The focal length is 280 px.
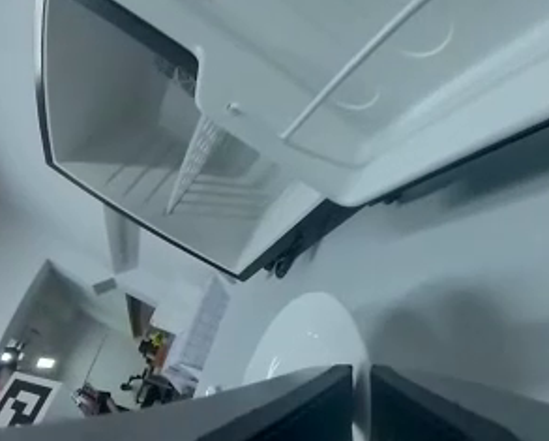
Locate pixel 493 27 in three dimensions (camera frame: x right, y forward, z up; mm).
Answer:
(99, 96, 99)

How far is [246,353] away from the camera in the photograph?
50.3cm

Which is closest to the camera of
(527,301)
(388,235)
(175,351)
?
(527,301)

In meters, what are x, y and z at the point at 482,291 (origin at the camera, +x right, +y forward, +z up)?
(0.123, 0.137, -0.044)

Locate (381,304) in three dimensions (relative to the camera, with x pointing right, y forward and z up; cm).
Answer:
(9.0, 22.8, -7.4)

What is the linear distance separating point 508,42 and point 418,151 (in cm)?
7.6

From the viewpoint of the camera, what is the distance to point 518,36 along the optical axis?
9.1 cm

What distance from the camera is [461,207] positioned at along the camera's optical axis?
185mm

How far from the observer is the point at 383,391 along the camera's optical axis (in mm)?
83

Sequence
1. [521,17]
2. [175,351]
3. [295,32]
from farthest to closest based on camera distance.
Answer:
[175,351]
[295,32]
[521,17]

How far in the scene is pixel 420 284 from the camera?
193 millimetres

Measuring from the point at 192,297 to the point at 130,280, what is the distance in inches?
46.83

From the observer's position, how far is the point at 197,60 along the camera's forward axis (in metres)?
0.201

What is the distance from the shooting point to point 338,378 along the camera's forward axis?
0.298 feet

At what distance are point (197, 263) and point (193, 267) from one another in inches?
4.18

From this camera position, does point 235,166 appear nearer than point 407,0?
No

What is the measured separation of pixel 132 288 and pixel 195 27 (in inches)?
112.32

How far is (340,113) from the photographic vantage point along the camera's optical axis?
0.195m

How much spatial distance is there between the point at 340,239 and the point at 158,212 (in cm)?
36.6

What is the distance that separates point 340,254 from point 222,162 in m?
0.402

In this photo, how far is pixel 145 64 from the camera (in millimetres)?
531

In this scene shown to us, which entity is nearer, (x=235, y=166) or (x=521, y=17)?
(x=521, y=17)

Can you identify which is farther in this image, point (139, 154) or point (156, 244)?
point (156, 244)
